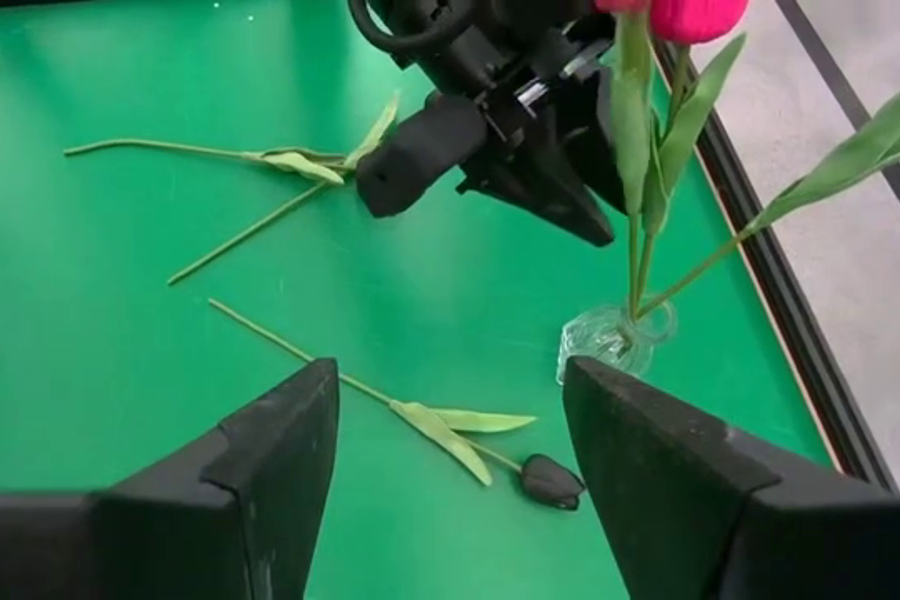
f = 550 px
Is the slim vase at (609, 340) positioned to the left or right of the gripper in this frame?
Right.
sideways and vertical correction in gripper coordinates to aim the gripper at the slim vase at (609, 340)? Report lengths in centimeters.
Right: 14.7 centimetres; down: 11.4 centimetres.
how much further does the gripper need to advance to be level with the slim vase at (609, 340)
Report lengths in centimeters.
27.0 centimetres.
